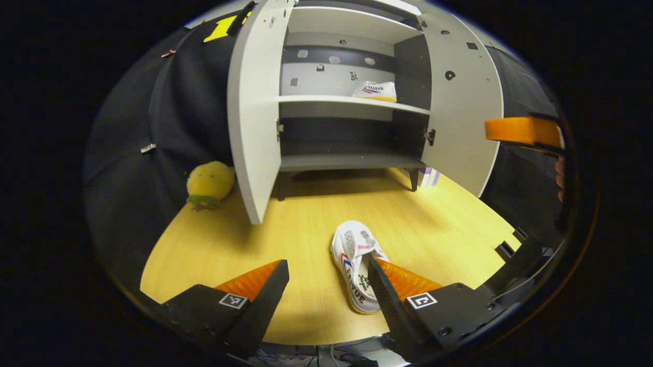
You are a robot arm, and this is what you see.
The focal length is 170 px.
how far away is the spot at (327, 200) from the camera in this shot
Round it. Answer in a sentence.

The spot at (327, 200) appears at a camera distance of 48 cm.

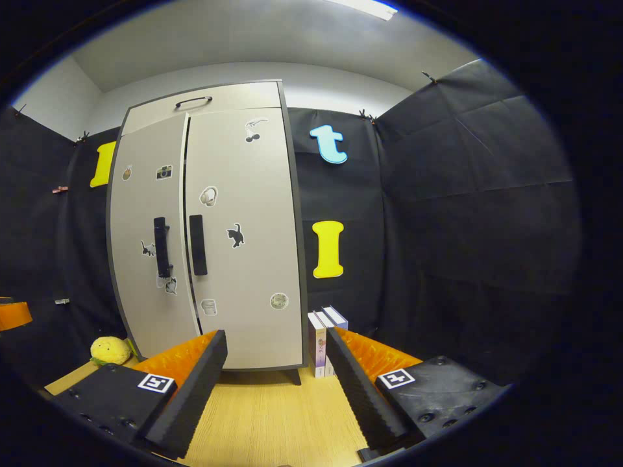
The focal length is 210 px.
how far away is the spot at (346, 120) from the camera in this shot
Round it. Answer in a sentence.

The spot at (346, 120) appears at a camera distance of 115 cm.

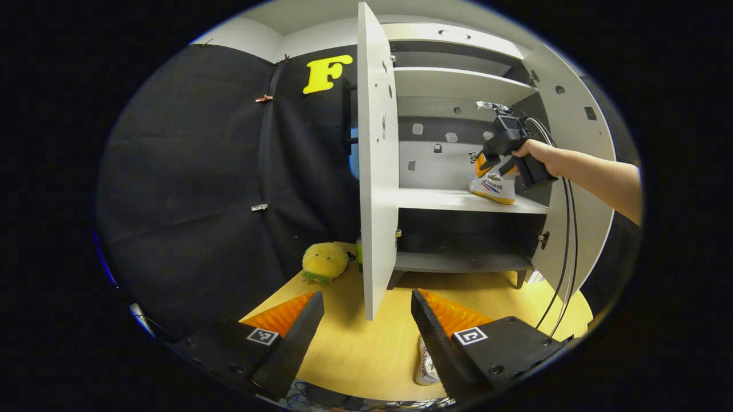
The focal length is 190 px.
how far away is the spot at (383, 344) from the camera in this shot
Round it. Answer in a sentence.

The spot at (383, 344) appears at a camera distance of 32 cm.

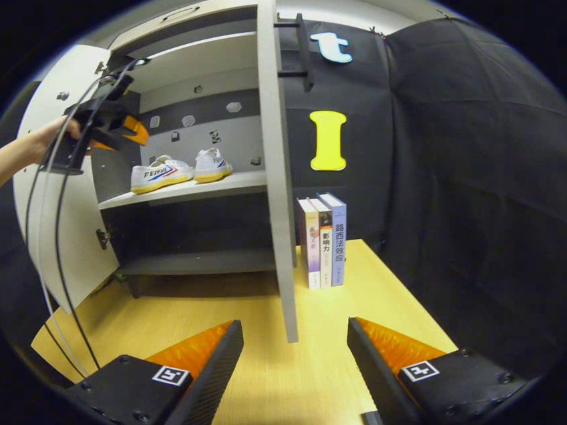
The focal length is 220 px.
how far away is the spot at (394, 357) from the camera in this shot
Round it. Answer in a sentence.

The spot at (394, 357) appears at a camera distance of 7 cm.

